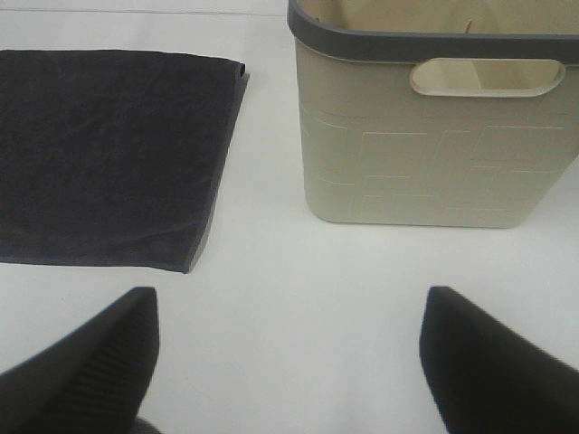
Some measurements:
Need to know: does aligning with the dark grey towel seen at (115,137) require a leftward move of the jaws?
yes

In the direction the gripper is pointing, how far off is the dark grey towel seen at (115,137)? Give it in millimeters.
~406 mm

